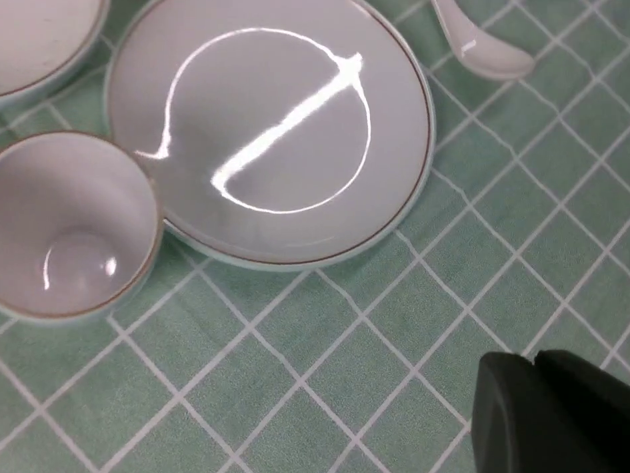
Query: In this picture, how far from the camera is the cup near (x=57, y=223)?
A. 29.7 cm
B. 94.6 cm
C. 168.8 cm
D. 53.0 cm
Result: A. 29.7 cm
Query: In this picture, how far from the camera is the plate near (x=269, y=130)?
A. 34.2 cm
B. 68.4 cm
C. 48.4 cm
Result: A. 34.2 cm
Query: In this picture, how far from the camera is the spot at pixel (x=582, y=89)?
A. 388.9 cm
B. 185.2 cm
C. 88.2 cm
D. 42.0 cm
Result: D. 42.0 cm
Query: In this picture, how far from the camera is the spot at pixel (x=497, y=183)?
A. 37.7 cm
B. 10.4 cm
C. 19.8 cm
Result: A. 37.7 cm
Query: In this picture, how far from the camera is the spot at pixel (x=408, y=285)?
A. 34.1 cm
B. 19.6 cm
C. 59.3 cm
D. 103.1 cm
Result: A. 34.1 cm
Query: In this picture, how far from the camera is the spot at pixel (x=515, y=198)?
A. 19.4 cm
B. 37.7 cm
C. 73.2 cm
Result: B. 37.7 cm
